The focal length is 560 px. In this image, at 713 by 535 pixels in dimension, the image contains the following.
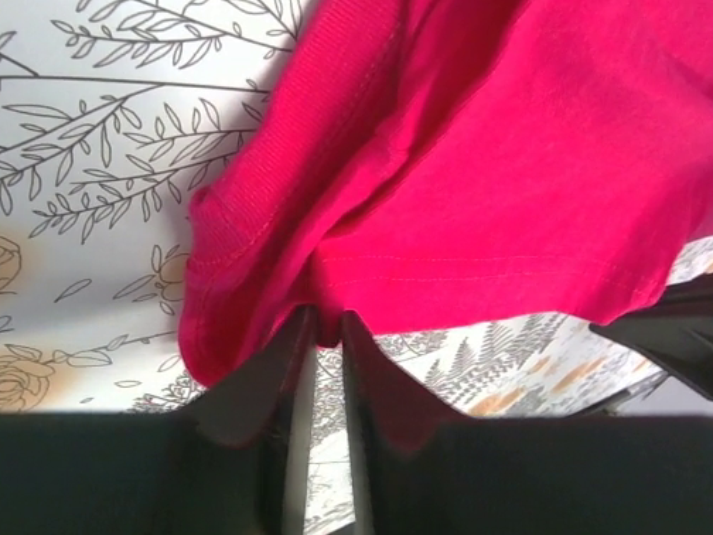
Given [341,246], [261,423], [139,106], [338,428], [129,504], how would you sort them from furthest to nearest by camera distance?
[338,428], [341,246], [139,106], [261,423], [129,504]

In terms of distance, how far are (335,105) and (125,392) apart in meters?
0.100

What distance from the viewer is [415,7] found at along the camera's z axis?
0.109 m

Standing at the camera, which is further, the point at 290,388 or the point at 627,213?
the point at 627,213

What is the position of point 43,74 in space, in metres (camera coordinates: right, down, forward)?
(-0.050, -0.031, 0.084)

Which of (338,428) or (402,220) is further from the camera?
(338,428)

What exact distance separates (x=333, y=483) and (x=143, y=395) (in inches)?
7.56

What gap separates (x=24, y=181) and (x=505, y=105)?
10.7cm

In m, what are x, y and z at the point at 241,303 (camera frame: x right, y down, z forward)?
(-0.030, 0.009, 0.142)

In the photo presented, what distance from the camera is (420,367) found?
272 millimetres

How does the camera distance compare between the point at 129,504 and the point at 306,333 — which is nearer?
the point at 129,504

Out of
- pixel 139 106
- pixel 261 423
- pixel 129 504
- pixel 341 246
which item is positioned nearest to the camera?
pixel 129 504

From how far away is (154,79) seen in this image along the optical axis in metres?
0.096

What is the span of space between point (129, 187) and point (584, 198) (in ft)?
0.513

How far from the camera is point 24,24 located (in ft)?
0.256

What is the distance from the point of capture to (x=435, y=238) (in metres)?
0.165

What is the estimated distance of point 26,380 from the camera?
0.129 metres

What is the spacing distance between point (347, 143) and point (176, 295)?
0.057 m

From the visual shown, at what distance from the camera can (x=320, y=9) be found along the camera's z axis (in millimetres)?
102

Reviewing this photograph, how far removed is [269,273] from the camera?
0.138 meters

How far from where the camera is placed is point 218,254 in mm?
123

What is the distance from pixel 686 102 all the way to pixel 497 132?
0.082 meters

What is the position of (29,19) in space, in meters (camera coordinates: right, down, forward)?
(-0.048, -0.037, 0.078)
